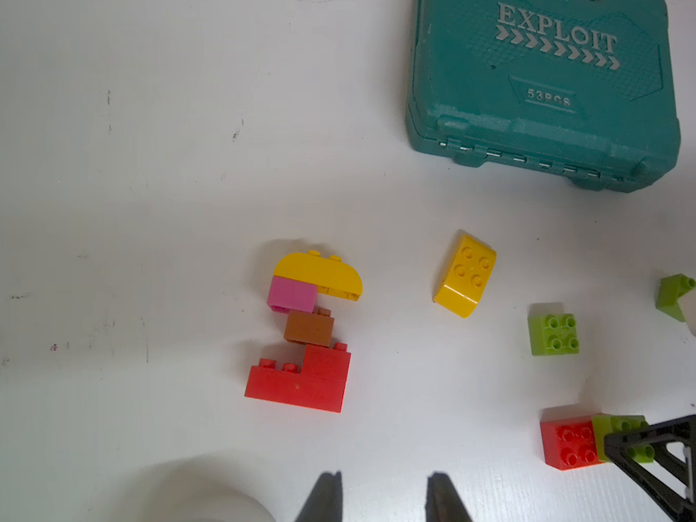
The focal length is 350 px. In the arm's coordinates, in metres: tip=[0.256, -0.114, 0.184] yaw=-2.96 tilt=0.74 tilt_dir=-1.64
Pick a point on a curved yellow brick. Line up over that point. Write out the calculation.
Curved yellow brick: at (336, 279)
Going straight down, the gripper lands at: (334, 425)
Error right in the picture ≈ -0.005 m
Error up in the picture ≈ 0.096 m
Picture right, in the arm's axes = (cos(yaw), sin(yaw)) = (cos(-2.96), sin(-2.96)) = (-0.984, -0.181)
Picture up, in the arm's axes = (-sin(yaw), cos(yaw)) = (0.181, -0.984)
Move = error right × picture right + error up × picture up = -0.005 × (-0.984, -0.181) + 0.096 × (0.181, -0.984) = (0.022, -0.094) m
New position = tip + move = (0.256, -0.114) + (0.022, -0.094) = (0.278, -0.208) m
Distance to move = √(0.022² + (-0.094)²) = 0.097 m
Already lined up (within 0.02 m)? 0.097 ≥ 0.02, so no
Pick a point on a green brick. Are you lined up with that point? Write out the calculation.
Green brick: at (550, 329)
Going straight down, the gripper lands at: (334, 425)
Error right in the picture ≈ 0.170 m
Error up in the picture ≈ 0.069 m
Picture right, in the arm's axes = (cos(yaw), sin(yaw)) = (cos(-2.96), sin(-2.96)) = (-0.984, -0.181)
Picture up, in the arm's axes = (-sin(yaw), cos(yaw)) = (0.181, -0.984)
Move = error right × picture right + error up × picture up = 0.170 × (-0.984, -0.181) + 0.069 × (0.181, -0.984) = (-0.155, -0.099) m
New position = tip + move = (0.256, -0.114) + (-0.155, -0.099) = (0.101, -0.213) m
Distance to move = √((-0.155)² + (-0.099)²) = 0.184 m
Lined up (within 0.02 m)? 0.184 ≥ 0.02, so no
